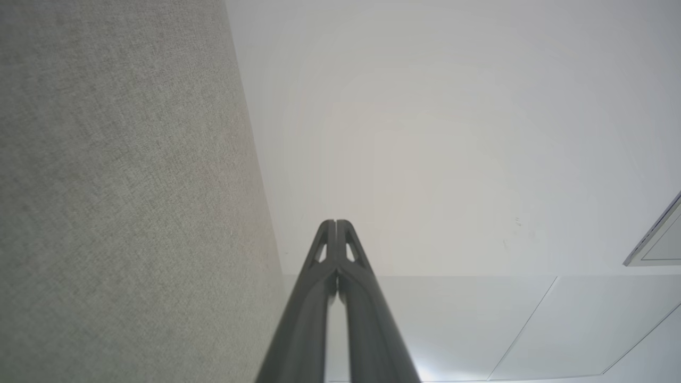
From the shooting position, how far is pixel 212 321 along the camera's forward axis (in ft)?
0.762

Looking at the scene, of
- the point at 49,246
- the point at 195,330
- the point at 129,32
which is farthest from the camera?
the point at 195,330

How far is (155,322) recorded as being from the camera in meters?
0.167

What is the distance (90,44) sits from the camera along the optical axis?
0.127 m

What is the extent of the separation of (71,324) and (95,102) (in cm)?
11.1

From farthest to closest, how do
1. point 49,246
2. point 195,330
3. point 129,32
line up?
1. point 195,330
2. point 129,32
3. point 49,246

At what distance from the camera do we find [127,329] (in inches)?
5.76

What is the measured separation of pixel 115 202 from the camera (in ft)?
0.461

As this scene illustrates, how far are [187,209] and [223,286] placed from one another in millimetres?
96

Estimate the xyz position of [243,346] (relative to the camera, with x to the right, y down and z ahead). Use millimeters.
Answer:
(-110, 186, 296)

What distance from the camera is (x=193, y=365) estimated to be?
8.06 inches

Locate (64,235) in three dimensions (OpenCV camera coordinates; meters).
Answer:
(-0.128, 0.024, 0.115)

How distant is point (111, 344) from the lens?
0.137 meters

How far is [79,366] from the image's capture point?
0.119 metres

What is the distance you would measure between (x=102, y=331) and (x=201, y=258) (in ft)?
0.289

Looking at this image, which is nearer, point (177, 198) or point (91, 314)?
point (91, 314)

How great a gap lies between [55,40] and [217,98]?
15.0 cm

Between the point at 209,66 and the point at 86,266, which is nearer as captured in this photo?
the point at 86,266

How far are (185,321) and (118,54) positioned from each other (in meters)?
0.188

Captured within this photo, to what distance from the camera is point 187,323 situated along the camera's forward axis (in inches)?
7.83

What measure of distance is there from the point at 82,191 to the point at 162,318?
0.333ft

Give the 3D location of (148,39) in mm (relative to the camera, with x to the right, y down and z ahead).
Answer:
(-126, -96, 166)
